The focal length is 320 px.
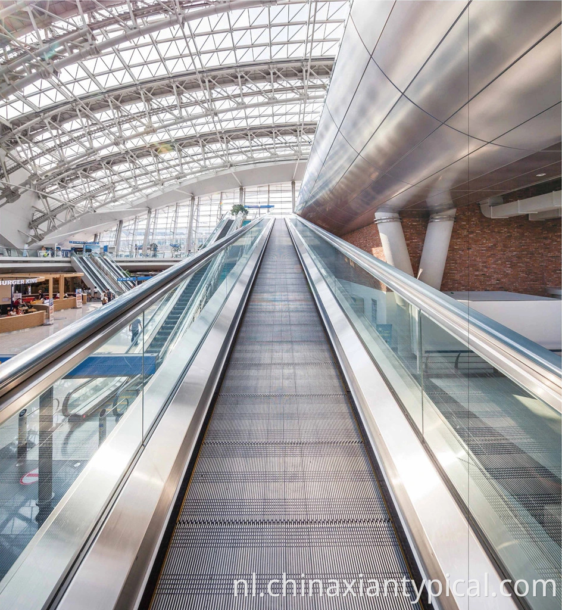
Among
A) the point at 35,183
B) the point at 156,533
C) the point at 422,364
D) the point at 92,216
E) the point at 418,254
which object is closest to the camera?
the point at 156,533

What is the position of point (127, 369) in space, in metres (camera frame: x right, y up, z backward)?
(-0.78, -0.33, -1.63)

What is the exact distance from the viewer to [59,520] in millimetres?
1134

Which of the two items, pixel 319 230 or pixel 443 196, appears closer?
pixel 319 230

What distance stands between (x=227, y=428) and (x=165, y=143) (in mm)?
32740

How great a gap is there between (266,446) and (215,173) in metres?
38.6

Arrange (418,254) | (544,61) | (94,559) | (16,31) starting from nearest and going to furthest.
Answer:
1. (94,559)
2. (544,61)
3. (418,254)
4. (16,31)

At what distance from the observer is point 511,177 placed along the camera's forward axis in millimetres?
5934

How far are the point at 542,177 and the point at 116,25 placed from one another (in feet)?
67.7

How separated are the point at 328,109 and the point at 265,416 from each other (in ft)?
25.1

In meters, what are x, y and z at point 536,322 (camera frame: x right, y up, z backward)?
(7.17, -0.49, -9.08)

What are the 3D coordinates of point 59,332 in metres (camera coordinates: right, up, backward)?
(-0.77, -0.10, -1.12)

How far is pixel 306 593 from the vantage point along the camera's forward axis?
1257 mm

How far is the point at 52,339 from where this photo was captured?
108 cm

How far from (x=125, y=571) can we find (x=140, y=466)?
441mm

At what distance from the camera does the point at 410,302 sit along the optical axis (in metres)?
1.75

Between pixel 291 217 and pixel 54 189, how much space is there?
22919mm

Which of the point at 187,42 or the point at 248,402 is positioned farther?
the point at 187,42

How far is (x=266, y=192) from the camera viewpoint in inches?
1634

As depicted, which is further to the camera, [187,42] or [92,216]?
[92,216]

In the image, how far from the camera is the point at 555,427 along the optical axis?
894 millimetres

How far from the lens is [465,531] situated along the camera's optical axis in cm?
120

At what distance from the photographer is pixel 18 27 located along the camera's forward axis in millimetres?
15602
